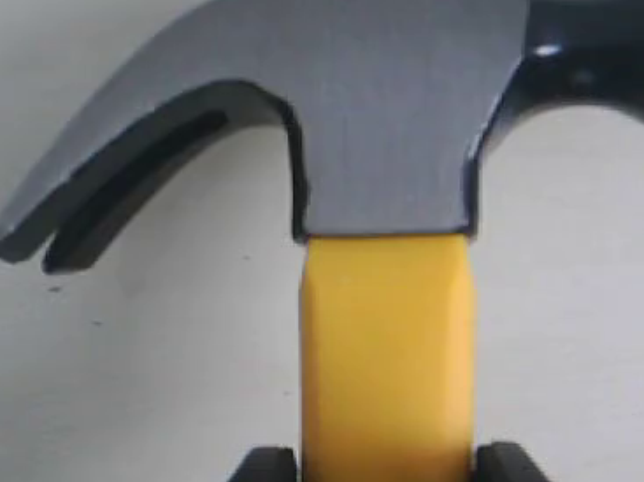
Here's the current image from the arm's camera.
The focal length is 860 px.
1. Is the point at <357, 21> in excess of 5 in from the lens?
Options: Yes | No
No
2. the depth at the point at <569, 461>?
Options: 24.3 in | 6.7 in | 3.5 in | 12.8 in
6.7 in
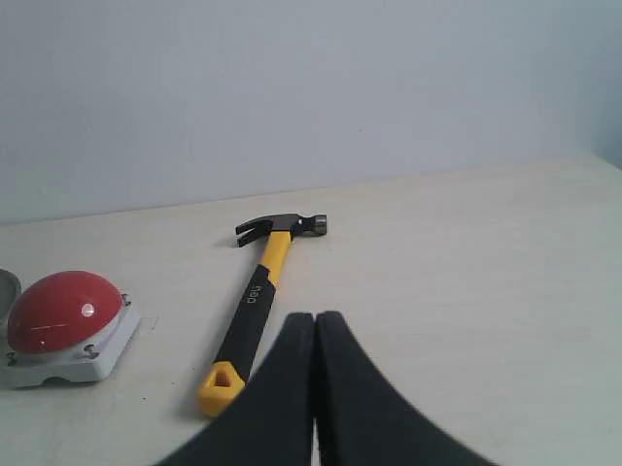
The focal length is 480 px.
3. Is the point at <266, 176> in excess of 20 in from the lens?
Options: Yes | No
Yes
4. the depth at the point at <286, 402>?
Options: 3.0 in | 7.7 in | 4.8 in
3.0 in
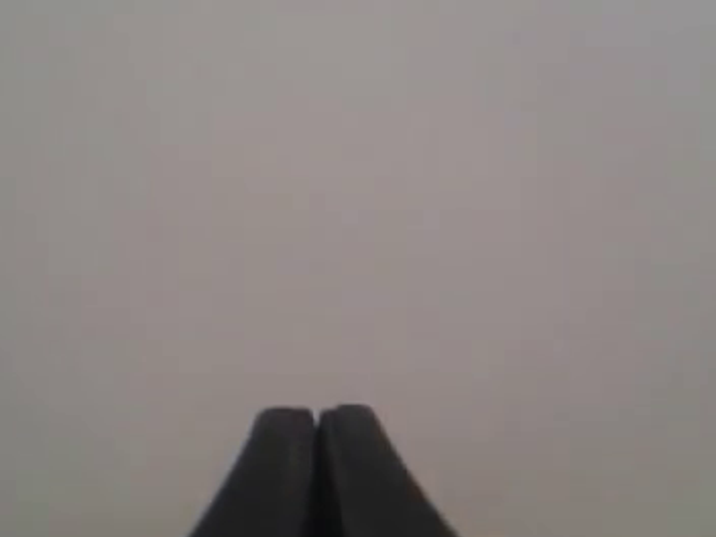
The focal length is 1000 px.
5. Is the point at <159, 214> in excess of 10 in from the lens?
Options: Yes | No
Yes
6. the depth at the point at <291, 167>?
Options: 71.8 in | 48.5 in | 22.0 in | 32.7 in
22.0 in
